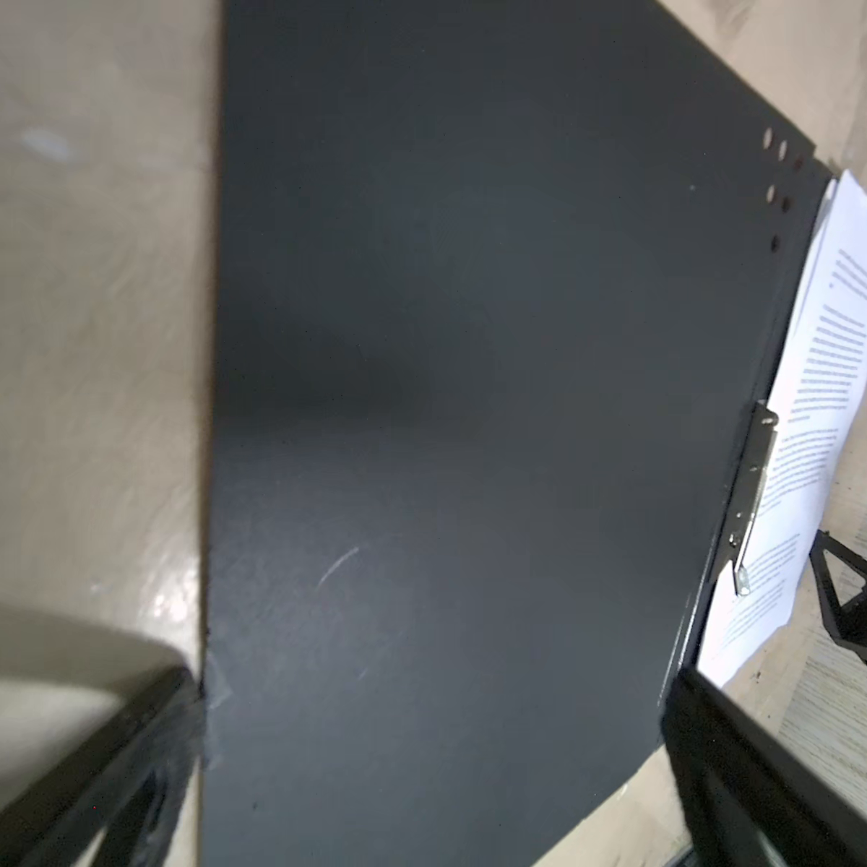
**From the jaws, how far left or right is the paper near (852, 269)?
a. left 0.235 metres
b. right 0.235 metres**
b

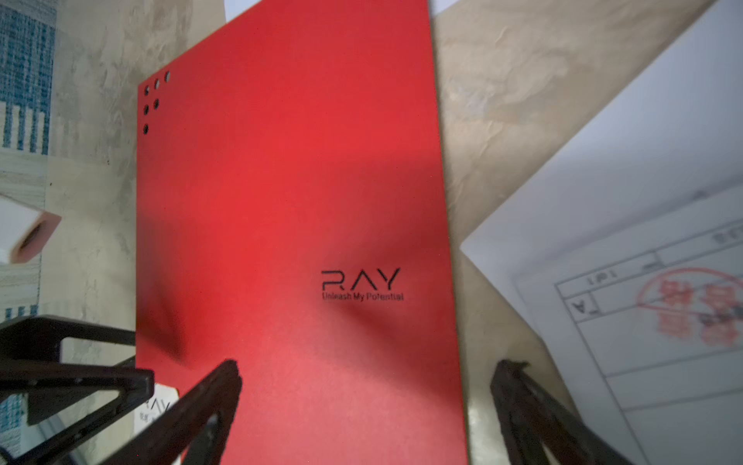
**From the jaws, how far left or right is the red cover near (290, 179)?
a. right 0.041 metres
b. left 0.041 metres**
b

